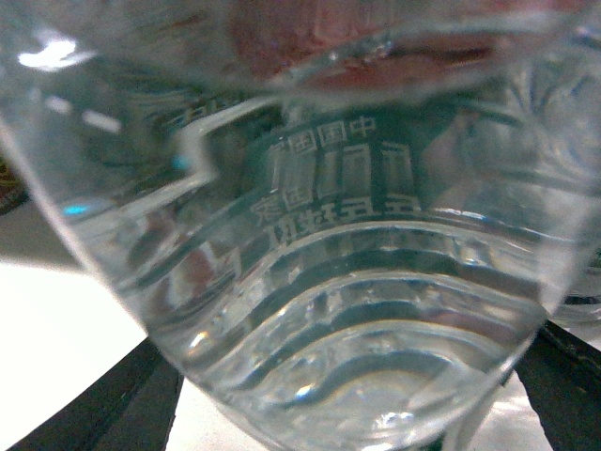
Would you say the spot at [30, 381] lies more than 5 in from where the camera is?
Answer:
Yes.
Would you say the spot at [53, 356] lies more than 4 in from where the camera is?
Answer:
Yes.
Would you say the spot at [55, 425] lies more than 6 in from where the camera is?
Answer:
No.
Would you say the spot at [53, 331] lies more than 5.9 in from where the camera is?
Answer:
Yes.
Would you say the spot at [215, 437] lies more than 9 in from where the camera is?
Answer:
No.
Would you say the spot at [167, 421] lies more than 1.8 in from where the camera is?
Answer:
Yes.
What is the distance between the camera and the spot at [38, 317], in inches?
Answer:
9.0 in.
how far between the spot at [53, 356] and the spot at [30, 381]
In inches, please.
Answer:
0.6 in.
